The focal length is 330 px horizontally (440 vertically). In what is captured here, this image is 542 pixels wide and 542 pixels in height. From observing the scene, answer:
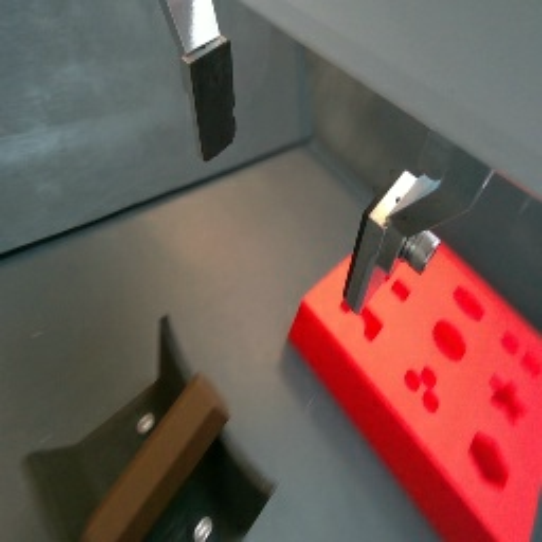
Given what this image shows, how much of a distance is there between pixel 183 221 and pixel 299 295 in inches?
6.27

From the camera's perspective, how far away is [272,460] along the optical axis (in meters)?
0.287

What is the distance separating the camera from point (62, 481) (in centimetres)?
21.7

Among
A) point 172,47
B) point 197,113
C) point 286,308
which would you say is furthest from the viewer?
point 172,47

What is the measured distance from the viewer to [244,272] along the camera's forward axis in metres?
0.395

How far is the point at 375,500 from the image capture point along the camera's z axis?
0.960 ft

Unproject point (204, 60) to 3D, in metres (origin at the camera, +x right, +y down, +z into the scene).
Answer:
(-0.025, -0.065, 0.136)

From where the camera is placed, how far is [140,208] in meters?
0.402

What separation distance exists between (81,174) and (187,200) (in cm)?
12.5

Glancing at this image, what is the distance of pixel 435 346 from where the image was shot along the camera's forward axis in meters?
0.341

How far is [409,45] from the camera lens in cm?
7.5

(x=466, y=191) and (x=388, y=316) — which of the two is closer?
(x=466, y=191)

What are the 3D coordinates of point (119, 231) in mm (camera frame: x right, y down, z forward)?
(-165, -33, 374)

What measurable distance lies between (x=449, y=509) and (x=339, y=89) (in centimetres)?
48.2

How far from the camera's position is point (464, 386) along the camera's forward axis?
323 millimetres

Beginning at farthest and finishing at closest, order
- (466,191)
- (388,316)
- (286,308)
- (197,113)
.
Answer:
(286,308) → (388,316) → (197,113) → (466,191)

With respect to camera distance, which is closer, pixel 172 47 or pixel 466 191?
pixel 466 191

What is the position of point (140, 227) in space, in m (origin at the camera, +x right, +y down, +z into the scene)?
(-0.145, -0.038, 0.386)

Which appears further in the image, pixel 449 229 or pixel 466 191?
pixel 449 229

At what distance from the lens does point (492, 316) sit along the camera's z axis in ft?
1.292

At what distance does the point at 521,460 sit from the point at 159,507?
310mm

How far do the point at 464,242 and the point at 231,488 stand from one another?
0.432 metres
